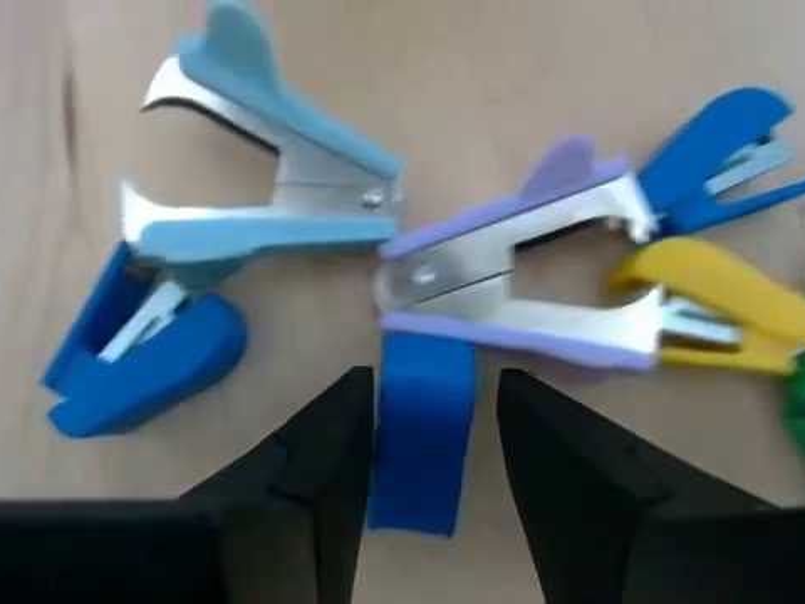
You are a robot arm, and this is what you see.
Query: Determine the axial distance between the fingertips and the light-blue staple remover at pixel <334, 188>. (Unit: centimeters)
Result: 1.7 centimetres
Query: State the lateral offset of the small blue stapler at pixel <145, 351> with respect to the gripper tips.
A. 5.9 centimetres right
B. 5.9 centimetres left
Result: B
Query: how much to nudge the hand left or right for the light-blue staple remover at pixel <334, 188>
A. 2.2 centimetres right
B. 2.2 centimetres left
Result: B
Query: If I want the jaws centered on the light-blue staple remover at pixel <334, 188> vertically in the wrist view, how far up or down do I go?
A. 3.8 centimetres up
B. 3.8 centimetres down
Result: A
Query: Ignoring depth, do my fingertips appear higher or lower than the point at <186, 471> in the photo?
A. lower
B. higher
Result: B
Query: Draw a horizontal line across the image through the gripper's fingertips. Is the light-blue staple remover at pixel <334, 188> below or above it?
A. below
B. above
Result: B
